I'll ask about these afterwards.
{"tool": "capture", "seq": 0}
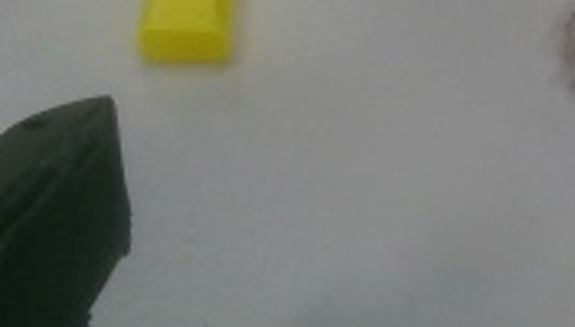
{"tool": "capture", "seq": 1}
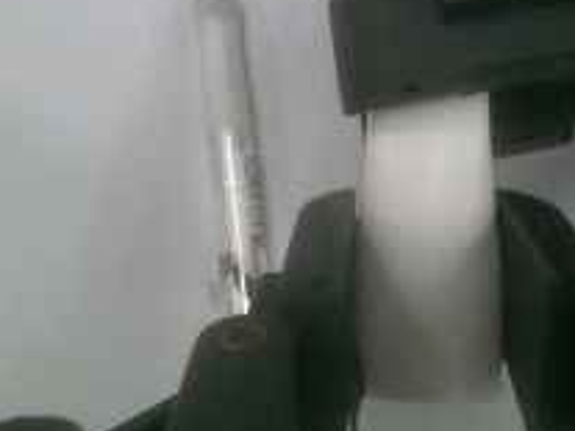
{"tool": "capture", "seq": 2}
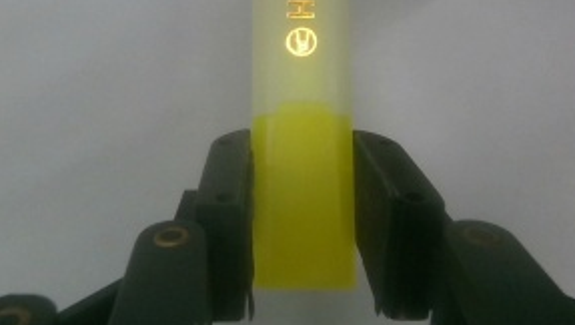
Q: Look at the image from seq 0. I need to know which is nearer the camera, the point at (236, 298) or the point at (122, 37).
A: point at (236, 298)
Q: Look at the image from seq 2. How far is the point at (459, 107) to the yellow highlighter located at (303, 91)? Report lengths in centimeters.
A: 9.2
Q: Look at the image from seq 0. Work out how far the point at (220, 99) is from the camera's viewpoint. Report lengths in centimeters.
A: 18.7
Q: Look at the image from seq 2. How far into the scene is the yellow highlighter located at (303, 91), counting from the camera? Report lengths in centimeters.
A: 8.7
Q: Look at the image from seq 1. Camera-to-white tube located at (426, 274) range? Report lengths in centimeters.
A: 8.4
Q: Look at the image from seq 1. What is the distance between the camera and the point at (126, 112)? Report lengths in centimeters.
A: 16.0
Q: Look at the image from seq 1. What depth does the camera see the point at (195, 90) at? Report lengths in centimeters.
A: 16.3
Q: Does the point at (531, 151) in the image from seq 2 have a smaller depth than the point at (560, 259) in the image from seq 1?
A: No
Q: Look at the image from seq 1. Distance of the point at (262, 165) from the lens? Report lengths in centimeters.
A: 16.1
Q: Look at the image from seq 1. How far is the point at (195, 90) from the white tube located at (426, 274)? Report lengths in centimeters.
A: 9.9
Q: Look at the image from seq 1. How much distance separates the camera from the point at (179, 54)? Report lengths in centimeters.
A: 16.4
